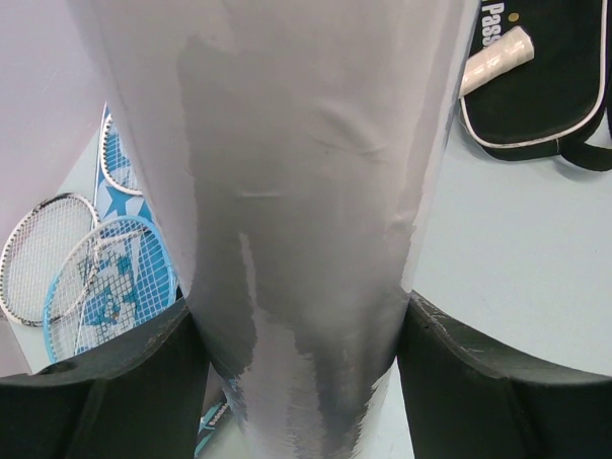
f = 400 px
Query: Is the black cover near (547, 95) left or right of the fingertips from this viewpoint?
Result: right
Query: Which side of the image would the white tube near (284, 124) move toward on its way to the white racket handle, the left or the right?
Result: right
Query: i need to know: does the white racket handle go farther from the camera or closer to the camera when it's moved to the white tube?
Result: closer
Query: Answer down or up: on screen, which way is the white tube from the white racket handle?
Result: down
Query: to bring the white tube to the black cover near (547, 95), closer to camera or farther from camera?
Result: farther
